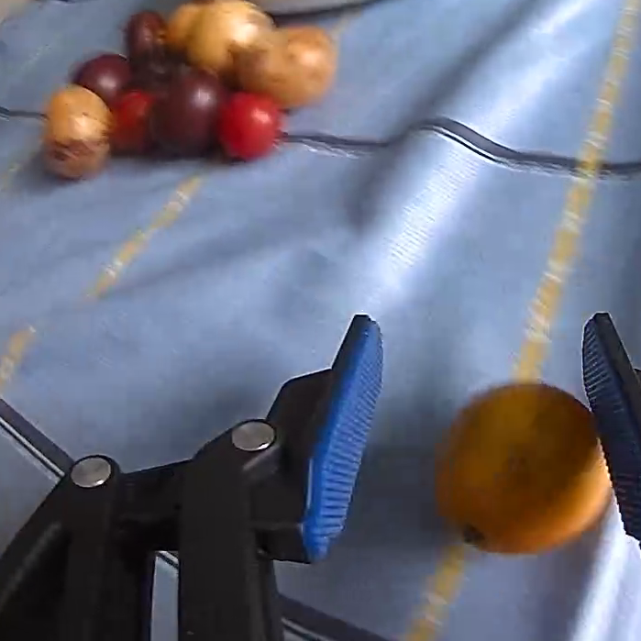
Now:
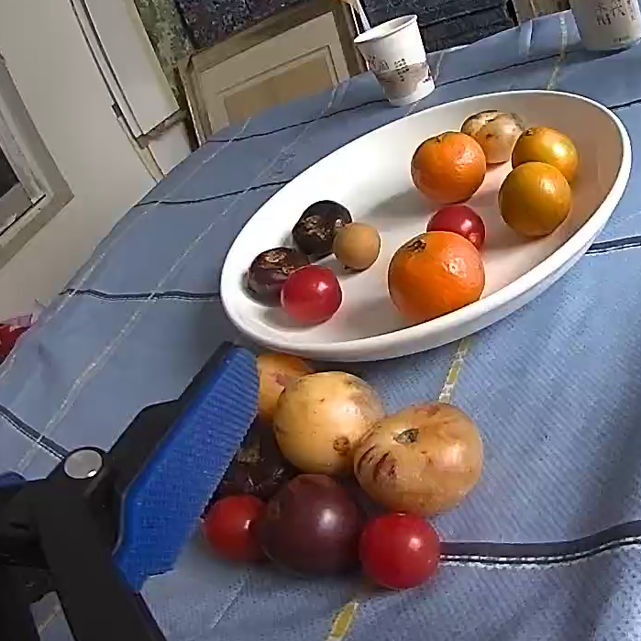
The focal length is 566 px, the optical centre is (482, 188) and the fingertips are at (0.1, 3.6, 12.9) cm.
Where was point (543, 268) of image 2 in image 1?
out of view
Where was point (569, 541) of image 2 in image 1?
[382, 140]
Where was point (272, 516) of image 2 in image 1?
[162, 97]
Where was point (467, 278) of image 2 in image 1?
out of view
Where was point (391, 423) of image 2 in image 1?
[273, 35]
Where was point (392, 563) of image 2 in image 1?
[240, 132]
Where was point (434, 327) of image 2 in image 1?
out of view
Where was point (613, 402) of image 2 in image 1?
[449, 57]
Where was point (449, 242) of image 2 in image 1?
out of view
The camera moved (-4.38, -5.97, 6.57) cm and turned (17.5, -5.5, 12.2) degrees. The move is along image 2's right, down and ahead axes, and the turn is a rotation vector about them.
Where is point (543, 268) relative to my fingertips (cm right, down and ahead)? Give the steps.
In image 1: out of view, so can't triangulate
Estimated depth ≈ 22.8 cm
Right of the camera = (x - centre x) · depth / focal length = (543 - 482) · 22.8 / 566 = 2.5 cm
Down from the camera = (y - centre y) · depth / focal length = (268 - 188) · 22.8 / 566 = 3.2 cm
Offset = (right, down, depth) - fingertips = (2.5, 3.2, 22.8) - (0.1, 3.6, 12.9) = (2.4, -0.4, 9.9) cm
Between the fingers? no
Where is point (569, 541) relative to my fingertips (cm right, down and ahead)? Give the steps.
In image 1: (382, 140)
Lens distortion: too large to triangulate
Estimated depth ≈ 15.4 cm
Right of the camera ≈ 2.8 cm
Down from the camera ≈ 11.3 cm
Offset = (right, down, depth) - fingertips = (2.8, 11.3, 15.4) - (0.1, 3.6, 12.9) = (2.7, 7.7, 2.5) cm
Between the fingers? no
